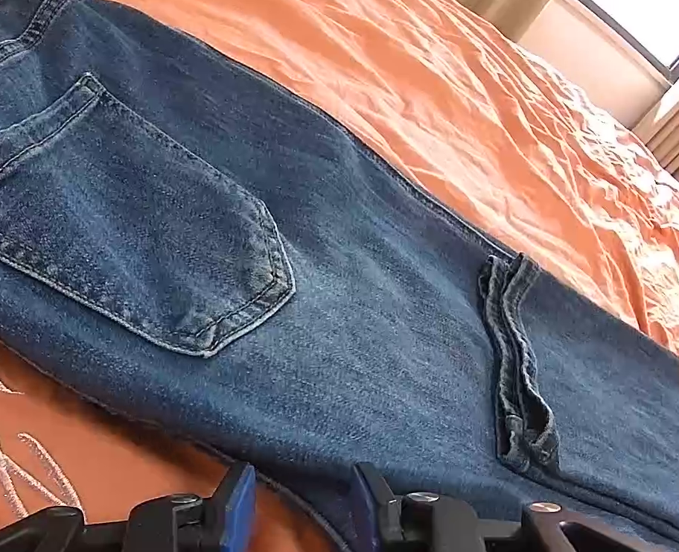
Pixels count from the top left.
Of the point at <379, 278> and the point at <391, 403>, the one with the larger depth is the point at <379, 278>.
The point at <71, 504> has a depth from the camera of 14.9 cm.
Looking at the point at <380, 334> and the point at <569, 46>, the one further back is the point at <569, 46>.
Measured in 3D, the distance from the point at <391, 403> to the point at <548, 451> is 9.2 cm.
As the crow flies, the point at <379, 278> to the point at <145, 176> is 12.9 cm.
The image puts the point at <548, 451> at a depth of 26.0 cm.
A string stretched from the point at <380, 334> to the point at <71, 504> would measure 16.2 cm.
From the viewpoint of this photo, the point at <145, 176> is 24.1 cm away.
